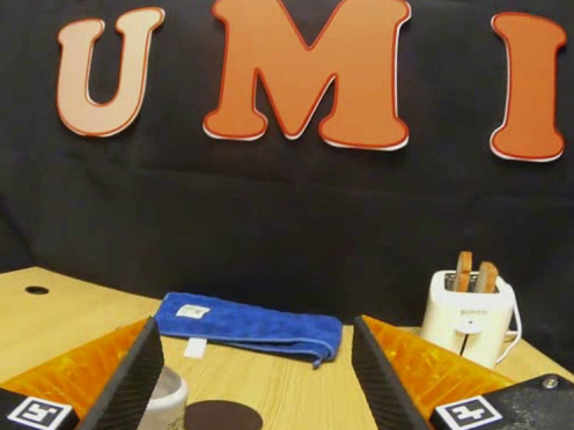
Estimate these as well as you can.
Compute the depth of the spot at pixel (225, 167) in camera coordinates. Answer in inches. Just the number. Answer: 26.3
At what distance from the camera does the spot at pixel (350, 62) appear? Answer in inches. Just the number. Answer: 23.5
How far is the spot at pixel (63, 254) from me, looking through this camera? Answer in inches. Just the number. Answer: 29.7
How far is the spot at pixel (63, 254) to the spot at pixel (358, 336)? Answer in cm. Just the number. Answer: 82.1
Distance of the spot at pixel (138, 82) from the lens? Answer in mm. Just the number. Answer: 659
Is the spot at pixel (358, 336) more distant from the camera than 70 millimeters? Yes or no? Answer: yes
